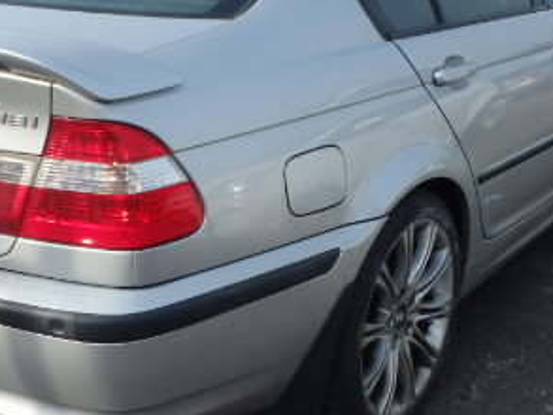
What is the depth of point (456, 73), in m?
2.248
